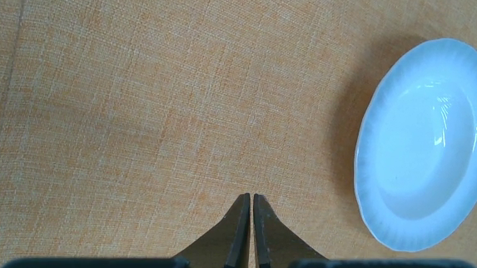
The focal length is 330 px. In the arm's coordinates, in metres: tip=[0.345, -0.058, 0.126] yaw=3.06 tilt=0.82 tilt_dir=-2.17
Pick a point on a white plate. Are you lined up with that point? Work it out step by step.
White plate: pixel (427, 147)
Spot straight below the gripper: (188, 164)
Offset right in the picture ≈ 0.257 m
Offset up in the picture ≈ -0.005 m (measured parallel to the ground, though from here the point appears above the landing spot)
Picture right, in the arm's axes = (cos(yaw), sin(yaw)) = (cos(3.06), sin(3.06)) = (-0.997, 0.082)
Picture up, in the arm's axes = (-sin(yaw), cos(yaw)) = (-0.082, -0.997)
Move = offset right × picture right + offset up × picture up = 0.257 × (-0.997, 0.082) + (-0.005) × (-0.082, -0.997) = (-0.256, 0.026) m
Target = tip + move = (0.345, -0.058) + (-0.256, 0.026) = (0.089, -0.032) m
Length of the move = √((-0.256)² + 0.026²) = 0.257 m
Lined up (within 0.02 m)? 0.257 ≥ 0.02, so no
